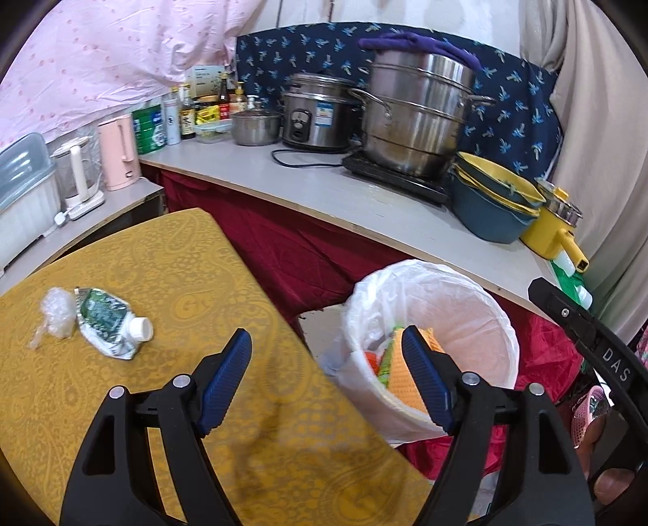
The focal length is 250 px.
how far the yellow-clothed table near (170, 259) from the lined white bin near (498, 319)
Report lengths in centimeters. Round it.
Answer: 52 centimeters
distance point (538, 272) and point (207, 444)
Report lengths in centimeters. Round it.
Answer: 65 centimeters
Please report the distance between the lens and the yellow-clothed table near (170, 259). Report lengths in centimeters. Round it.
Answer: 34 centimeters
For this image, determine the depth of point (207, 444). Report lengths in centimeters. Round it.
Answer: 16 centimeters
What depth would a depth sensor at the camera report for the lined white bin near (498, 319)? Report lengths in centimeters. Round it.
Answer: 31 centimeters
